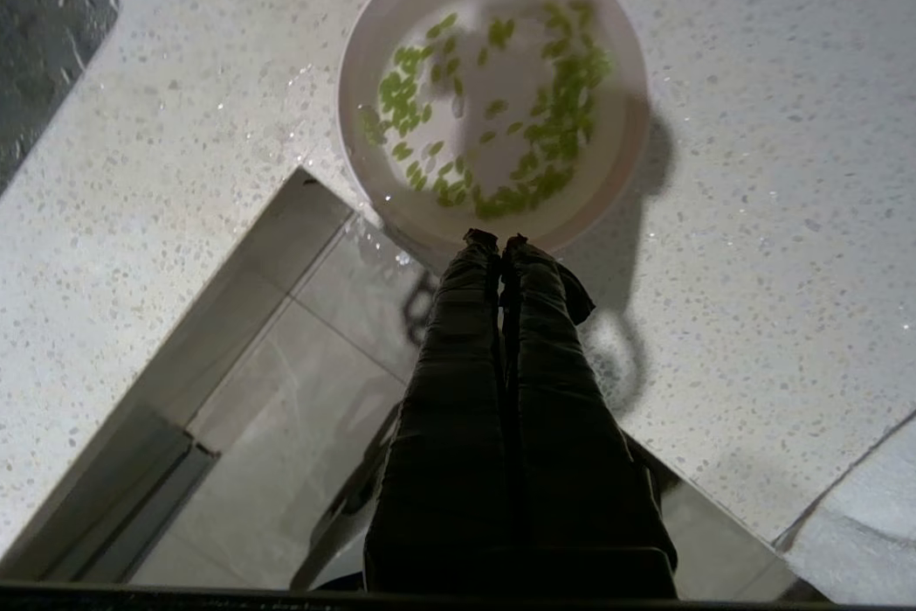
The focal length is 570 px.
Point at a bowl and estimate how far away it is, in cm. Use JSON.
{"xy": [409, 6], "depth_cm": 22.8}
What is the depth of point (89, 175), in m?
0.262
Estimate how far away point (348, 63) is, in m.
0.214
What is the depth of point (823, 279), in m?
0.278
